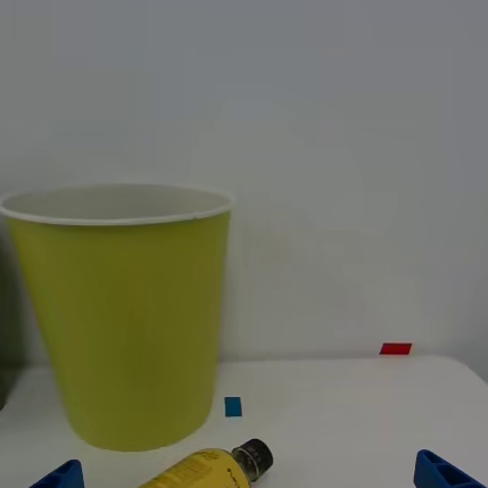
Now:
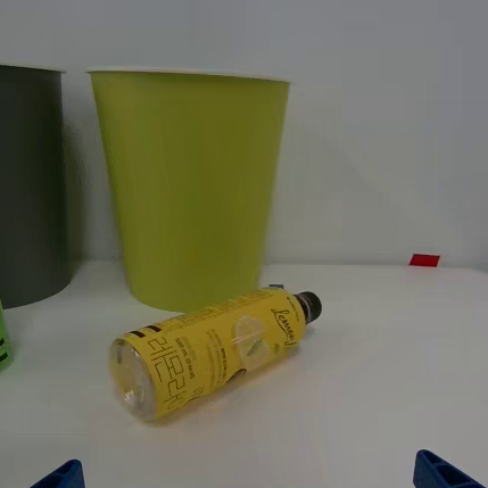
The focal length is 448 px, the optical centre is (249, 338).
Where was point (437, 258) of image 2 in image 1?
[409, 346]
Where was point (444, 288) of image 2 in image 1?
[415, 390]
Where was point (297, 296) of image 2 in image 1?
[242, 451]
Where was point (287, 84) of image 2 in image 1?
[225, 213]
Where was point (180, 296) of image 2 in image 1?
[119, 434]
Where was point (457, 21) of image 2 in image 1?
[417, 116]
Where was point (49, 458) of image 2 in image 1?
out of view
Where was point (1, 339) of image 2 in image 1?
out of view
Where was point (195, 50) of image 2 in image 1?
[131, 154]
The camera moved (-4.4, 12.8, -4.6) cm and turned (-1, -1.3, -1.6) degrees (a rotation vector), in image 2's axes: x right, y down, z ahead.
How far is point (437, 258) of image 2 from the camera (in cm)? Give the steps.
Match in image 1: (409, 346)
Lens distortion: small
With the camera's turn undone = (409, 346) rotated by (1, 1.3, 1.6) degrees = (420, 343)
Disparity in y = 343 - 258 = 85 px
Pixels from centre = 343 - 338 = 5 px
Depth = (focal length · move down - pixels from centre · move ahead) / disparity = (448 · 12.8 - 5 · (-4.6)) / 85 = (5734.4 - (-23)) / 85 = 5757.4 / 85 = 67.7 cm
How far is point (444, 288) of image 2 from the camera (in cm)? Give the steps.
Match in image 1: (415, 390)
Lens distortion: small
With the camera's turn undone = (415, 390) rotated by (1, 1.3, 1.6) degrees = (425, 387)
Disparity in y = 387 - 288 = 99 px
Pixels from centre = 387 - 338 = 49 px
Depth = (focal length · move down - pixels from centre · move ahead) / disparity = (448 · 12.8 - 49 · (-4.6)) / 99 = (5734.4 - (-225.4)) / 99 = 5959.8 / 99 = 60.2 cm
